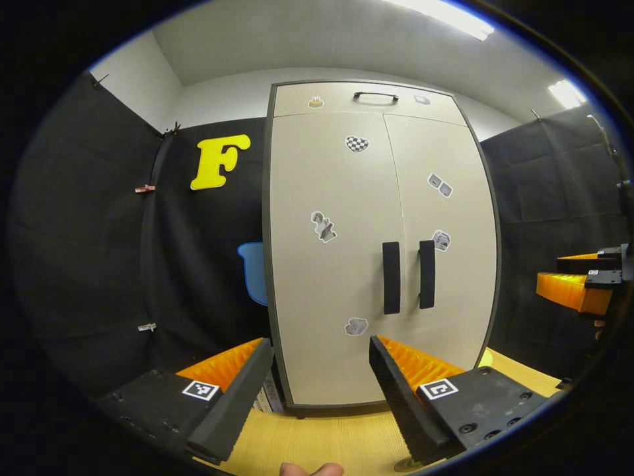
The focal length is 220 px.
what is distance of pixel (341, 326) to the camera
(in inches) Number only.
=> 16.1
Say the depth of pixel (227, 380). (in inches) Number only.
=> 3.1
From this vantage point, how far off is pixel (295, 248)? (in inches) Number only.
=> 16.3
